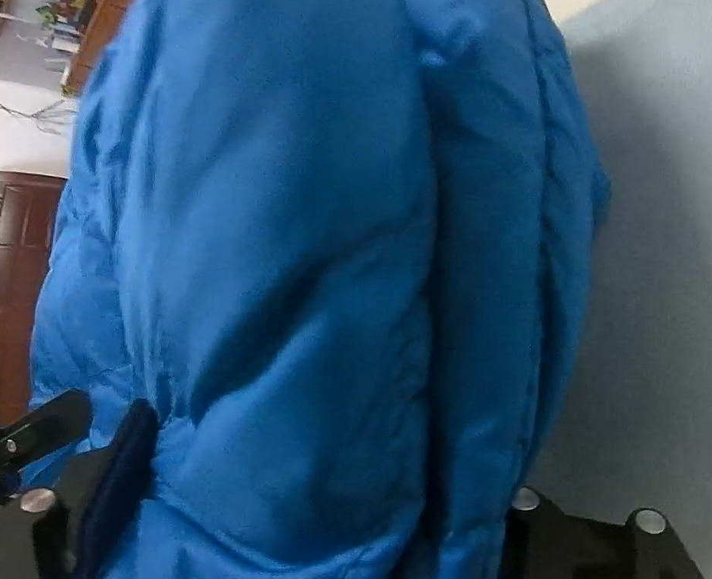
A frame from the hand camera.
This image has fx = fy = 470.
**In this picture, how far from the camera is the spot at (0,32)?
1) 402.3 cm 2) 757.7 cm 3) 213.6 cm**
3) 213.6 cm

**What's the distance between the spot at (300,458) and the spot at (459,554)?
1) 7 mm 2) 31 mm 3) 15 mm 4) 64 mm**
2) 31 mm

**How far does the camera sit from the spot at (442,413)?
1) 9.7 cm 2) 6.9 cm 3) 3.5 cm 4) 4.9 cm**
2) 6.9 cm

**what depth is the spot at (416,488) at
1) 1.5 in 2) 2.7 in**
2) 2.7 in

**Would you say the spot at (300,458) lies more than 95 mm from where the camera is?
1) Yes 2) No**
2) No

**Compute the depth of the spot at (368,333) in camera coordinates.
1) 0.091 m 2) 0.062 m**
2) 0.062 m

